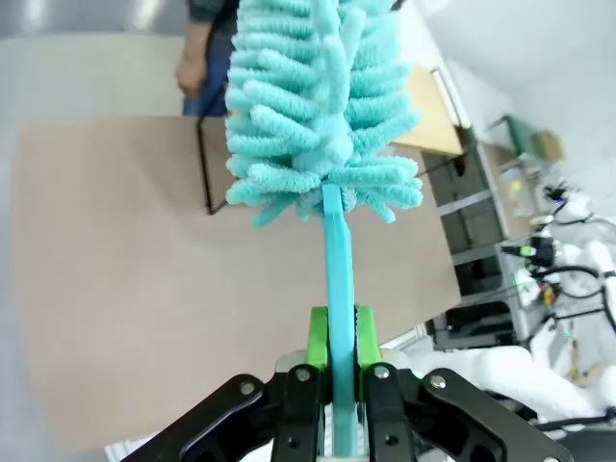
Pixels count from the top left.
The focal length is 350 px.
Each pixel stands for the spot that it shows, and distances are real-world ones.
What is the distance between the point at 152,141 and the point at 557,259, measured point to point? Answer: 112.0 cm
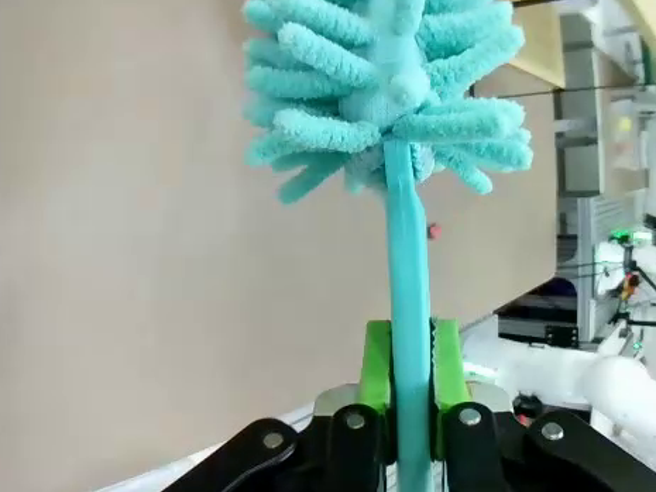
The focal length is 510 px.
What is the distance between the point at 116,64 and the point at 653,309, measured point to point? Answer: 314.6 cm
